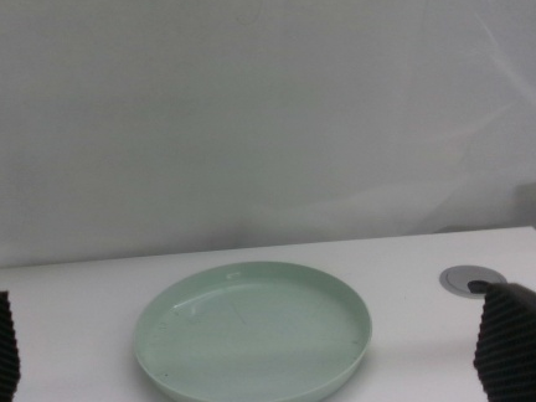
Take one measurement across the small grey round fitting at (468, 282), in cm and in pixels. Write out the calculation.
Actual size: about 5.5 cm
Opposite edges: (441, 282), (505, 282)
Apparent size = 505 - 441 = 64 px
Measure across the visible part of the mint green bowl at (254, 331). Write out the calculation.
Actual size: about 18.4 cm
Opposite edges: (135, 331), (370, 331)
Apparent size = 370 - 135 = 235 px
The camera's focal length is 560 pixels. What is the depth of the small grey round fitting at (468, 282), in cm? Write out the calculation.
Depth = focal length * actual size / apparent size = 560 * 5.5 / 64 = 48.1 cm
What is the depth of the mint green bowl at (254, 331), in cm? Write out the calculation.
Depth = focal length * actual size / apparent size = 560 * 18.4 / 235 = 43.8 cm
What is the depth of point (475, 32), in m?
0.58
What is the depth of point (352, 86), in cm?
58.0
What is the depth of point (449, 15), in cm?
56.7
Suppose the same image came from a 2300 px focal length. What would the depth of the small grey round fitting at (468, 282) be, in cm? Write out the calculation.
Depth = focal length * actual size / apparent size = 2300 * 5.5 / 64 = 197.7 cm
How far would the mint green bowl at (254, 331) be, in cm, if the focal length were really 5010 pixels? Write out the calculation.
Depth = focal length * actual size / apparent size = 5010 * 18.4 / 235 = 392.3 cm
